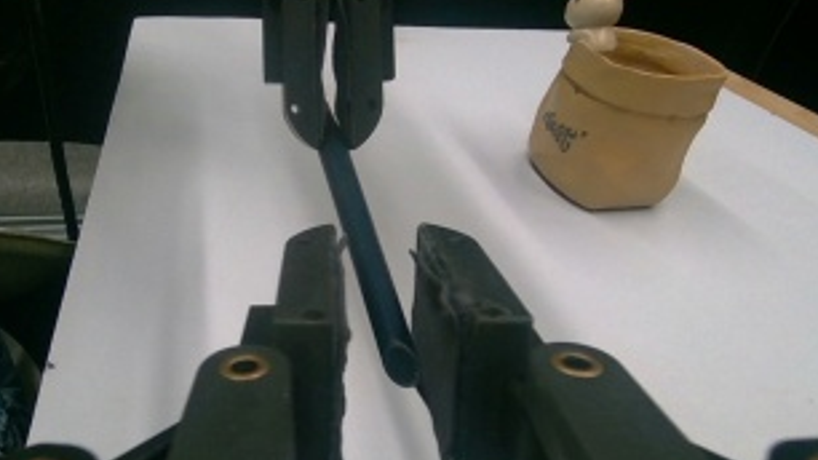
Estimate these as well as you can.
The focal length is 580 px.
Input: Find the distance between the tan pot seen at x=624, y=119 and the camera. Report lengths in centimeters.
Output: That's 28.2 centimetres.
Input: Would a 10 centimetres slot accommodate the tan pot seen at x=624, y=119 widthwise? True or false?
Output: true
Input: Next: overall length of the tan pot seen at x=624, y=119. Report lengths in centimeters.
Output: I make the tan pot seen at x=624, y=119 about 10.5 centimetres.
